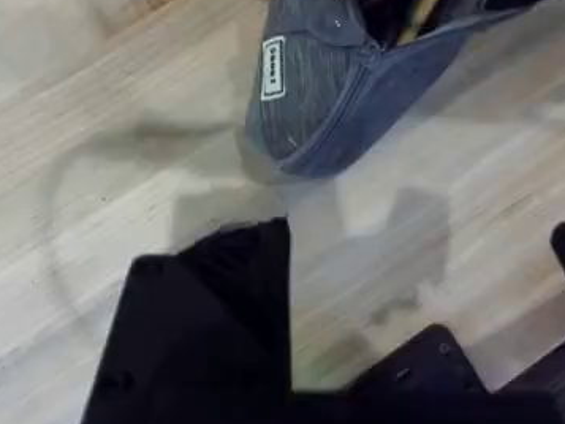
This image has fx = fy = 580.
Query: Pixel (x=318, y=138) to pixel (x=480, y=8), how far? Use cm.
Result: 12.3 cm
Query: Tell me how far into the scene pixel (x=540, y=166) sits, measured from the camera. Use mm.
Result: 421 mm
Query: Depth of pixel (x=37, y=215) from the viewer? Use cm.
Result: 37.6 cm
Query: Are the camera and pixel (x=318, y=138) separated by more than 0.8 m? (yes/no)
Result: no
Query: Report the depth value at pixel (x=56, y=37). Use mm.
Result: 369 mm
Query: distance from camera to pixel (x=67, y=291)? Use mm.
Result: 382 mm
